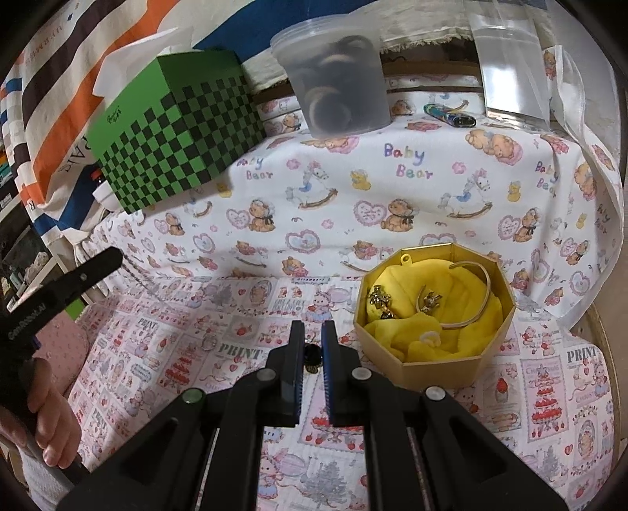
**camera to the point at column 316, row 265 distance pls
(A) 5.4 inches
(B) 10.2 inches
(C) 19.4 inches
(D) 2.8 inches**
(B) 10.2 inches

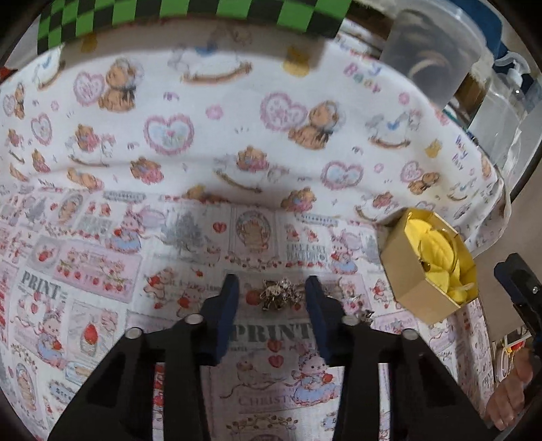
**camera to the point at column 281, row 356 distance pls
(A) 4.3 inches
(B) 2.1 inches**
(A) 4.3 inches

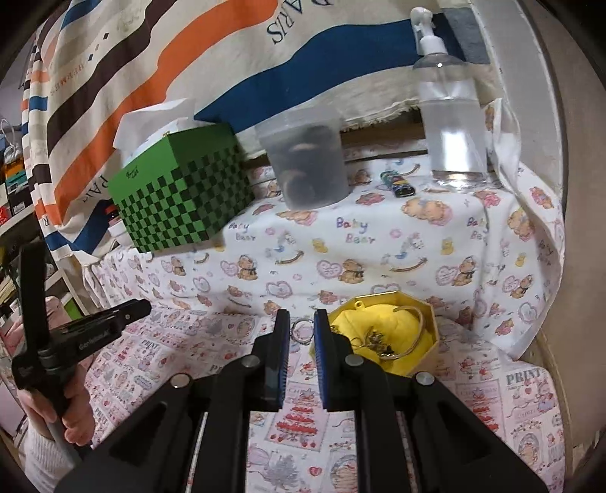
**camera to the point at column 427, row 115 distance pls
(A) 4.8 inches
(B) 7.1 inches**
(B) 7.1 inches

